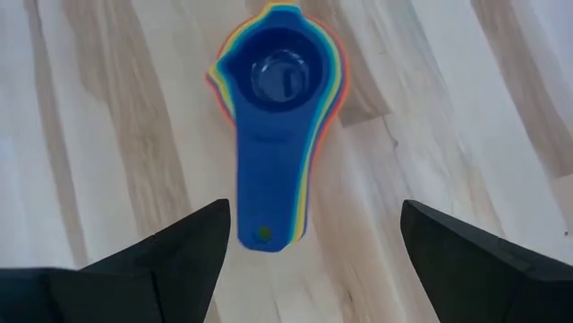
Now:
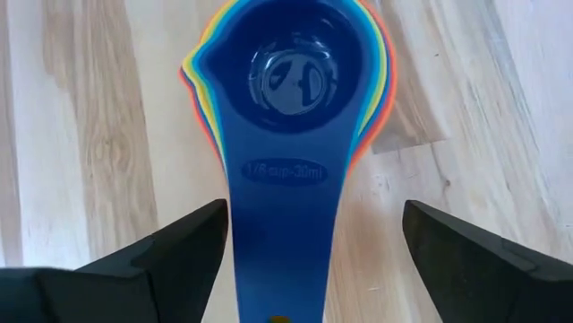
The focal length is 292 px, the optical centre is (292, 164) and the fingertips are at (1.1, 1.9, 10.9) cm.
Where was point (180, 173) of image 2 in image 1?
[200, 155]
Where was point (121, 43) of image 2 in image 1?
[143, 62]
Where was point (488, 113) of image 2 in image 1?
[419, 91]
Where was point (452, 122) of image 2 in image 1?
[395, 100]
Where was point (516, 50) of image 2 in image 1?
[433, 45]
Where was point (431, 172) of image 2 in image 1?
[384, 136]
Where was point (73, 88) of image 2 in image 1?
[108, 99]
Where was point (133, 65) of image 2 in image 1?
[155, 78]
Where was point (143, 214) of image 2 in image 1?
[176, 189]
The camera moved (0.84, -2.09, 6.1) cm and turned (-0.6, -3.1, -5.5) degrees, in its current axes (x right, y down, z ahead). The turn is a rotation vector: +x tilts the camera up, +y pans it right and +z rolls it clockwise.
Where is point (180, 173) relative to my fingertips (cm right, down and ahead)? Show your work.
In image 1: (200, 155)
Lens distortion: small
Without the rotation = (200, 155) rotated by (0.6, 3.1, 5.5) degrees = (218, 144)
Parallax in x = 218 − 180 = 38 px
Pixels from centre = 218 − 292 = -74 px
Depth = (focal length × move right − pixels from centre × move ahead) / parallax = (292 × 0.84 − (-74) × 6.1) / 38 = (245.28 − (-451.4)) / 38 = 696.68 / 38 = 18.3 cm
Right of the camera = (x − centre x) × depth / focal length = (180 − 292) × 18.3 / 292 = -7.0 cm
Down from the camera = (y − centre y) × depth / focal length = (173 − 164) × 18.3 / 292 = 0.6 cm
Offset = (right, down, depth) − fingertips = (-7.0, 0.6, 18.3) − (1.1, 1.9, 10.9) = (-8.1, -1.3, 7.4) cm
Between the fingers? no
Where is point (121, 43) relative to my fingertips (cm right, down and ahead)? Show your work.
In image 1: (143, 62)
Lens distortion: small
Without the rotation = (143, 62) rotated by (0.6, 3.1, 5.5) degrees = (172, 48)
Parallax in x = 172 − 121 = 51 px
Pixels from centre = 172 − 292 = -120 px
Depth = (focal length × move right − pixels from centre × move ahead) / parallax = (292 × 0.84 − (-120) × 6.1) / 51 = (245.28 − (-732)) / 51 = 977.28 / 51 = 19.2 cm
Right of the camera ≈ -11.4 cm
Down from the camera ≈ -8.0 cm
Offset = (right, down, depth) − fingertips = (-11.4, -8.0, 19.2) − (1.1, 1.9, 10.9) = (-12.5, -9.9, 8.3) cm
Between the fingers? no
